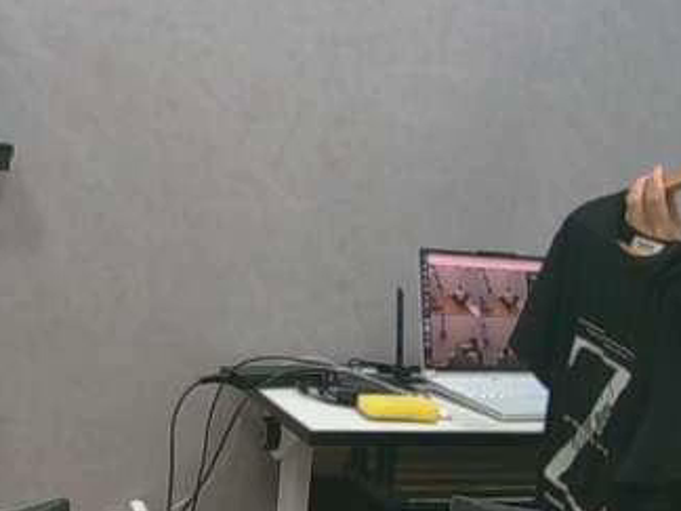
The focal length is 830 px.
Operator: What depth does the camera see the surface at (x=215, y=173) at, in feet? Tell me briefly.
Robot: Roughly 5.3 ft from the viewpoint.
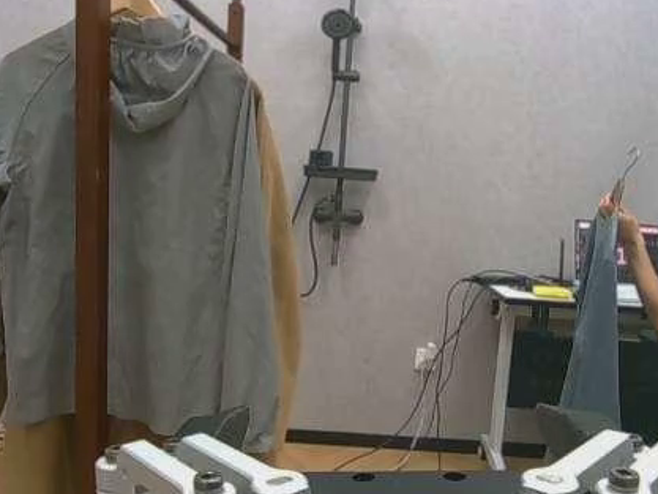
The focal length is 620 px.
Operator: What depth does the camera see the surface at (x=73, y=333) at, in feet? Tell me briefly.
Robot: Roughly 3.6 ft from the viewpoint.
